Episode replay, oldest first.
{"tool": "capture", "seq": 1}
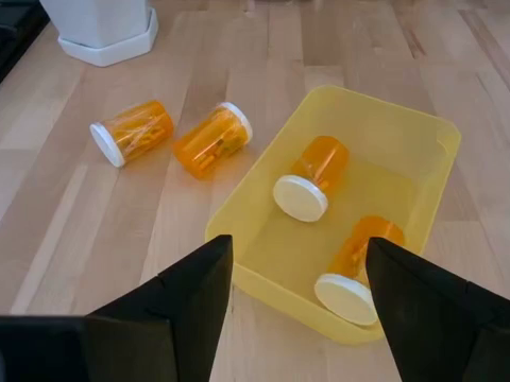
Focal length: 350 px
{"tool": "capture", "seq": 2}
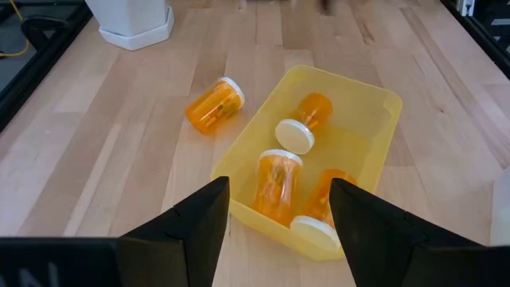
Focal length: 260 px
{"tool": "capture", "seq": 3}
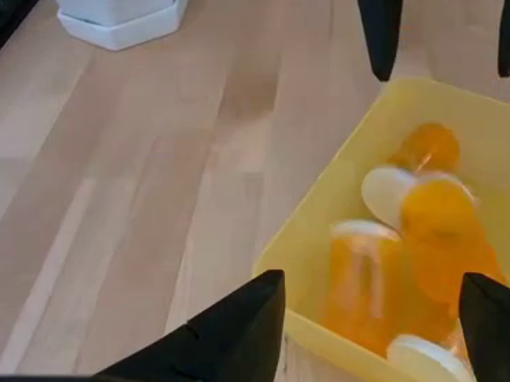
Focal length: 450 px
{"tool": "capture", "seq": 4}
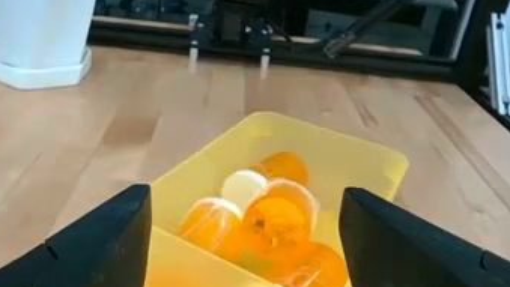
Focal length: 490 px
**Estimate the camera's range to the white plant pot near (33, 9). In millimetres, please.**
Somewhere near 505 mm.

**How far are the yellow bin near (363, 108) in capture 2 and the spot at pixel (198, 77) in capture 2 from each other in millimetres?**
Roughly 246 mm in a straight line.

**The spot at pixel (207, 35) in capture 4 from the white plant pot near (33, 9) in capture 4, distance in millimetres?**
My estimate is 295 mm.

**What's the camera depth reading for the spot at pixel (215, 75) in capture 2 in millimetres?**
402 mm or so.

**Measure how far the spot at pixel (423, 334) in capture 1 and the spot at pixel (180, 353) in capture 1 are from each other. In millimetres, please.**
roughly 50 mm

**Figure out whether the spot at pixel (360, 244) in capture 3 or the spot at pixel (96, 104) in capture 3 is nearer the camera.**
That's the spot at pixel (360, 244) in capture 3.

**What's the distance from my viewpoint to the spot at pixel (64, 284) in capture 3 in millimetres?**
The camera is 314 mm from the spot at pixel (64, 284) in capture 3.

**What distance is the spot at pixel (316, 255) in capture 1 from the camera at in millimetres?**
Approximately 277 mm.

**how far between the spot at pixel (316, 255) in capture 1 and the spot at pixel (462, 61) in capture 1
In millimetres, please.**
Close to 341 mm.

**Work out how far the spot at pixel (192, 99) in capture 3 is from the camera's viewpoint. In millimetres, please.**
Roughly 421 mm from the viewpoint.

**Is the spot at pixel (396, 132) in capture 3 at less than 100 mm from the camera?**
no

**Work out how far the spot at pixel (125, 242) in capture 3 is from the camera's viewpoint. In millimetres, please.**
Roughly 328 mm.

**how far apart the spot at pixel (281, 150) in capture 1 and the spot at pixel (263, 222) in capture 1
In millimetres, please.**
It comes to 64 mm.

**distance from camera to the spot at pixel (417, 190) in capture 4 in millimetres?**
472 mm or so.

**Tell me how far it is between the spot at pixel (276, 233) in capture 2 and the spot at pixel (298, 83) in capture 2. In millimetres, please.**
Looks like 181 mm.

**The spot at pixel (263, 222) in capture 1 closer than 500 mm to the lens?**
yes

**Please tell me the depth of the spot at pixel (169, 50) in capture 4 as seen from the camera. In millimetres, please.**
I'd estimate 752 mm.

